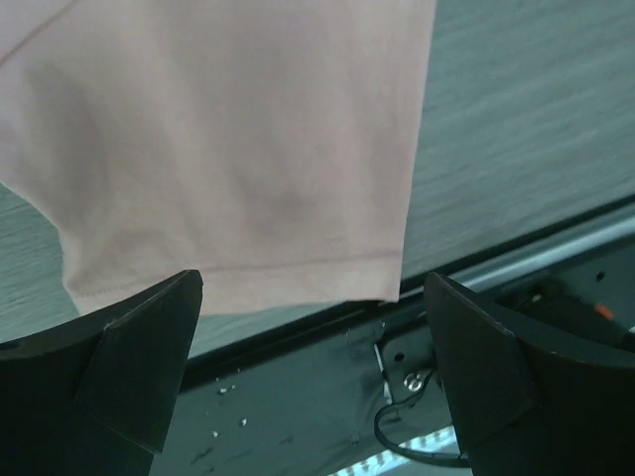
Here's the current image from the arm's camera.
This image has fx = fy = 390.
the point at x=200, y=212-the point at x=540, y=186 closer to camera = point at x=200, y=212
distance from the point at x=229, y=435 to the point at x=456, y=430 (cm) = 16
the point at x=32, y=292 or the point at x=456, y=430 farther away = point at x=32, y=292
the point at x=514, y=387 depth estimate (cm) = 8
